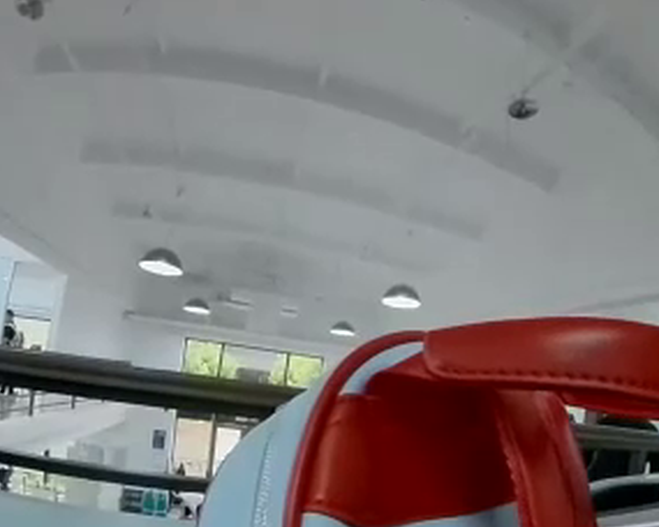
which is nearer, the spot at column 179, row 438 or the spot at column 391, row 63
Looks like the spot at column 391, row 63.
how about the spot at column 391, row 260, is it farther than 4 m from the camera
Yep
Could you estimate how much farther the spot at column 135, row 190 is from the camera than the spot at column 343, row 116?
1.41 m more distance.
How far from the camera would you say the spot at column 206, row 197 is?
About 5.54 m from the camera.
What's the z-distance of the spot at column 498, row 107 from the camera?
About 3.39 m from the camera.
